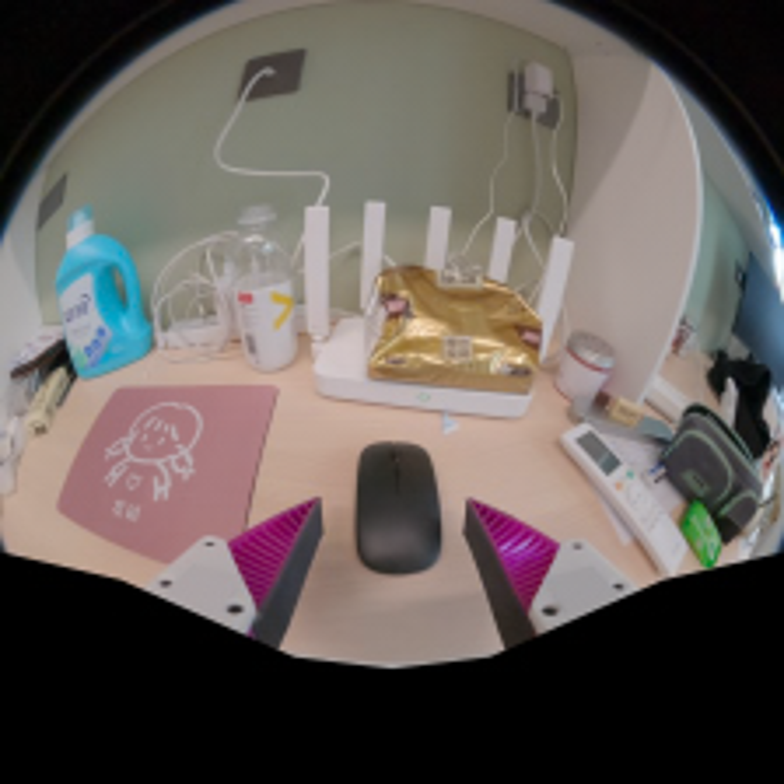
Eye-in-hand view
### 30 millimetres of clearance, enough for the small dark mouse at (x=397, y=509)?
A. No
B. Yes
A

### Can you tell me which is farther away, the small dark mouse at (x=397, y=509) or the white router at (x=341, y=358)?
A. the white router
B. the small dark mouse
A

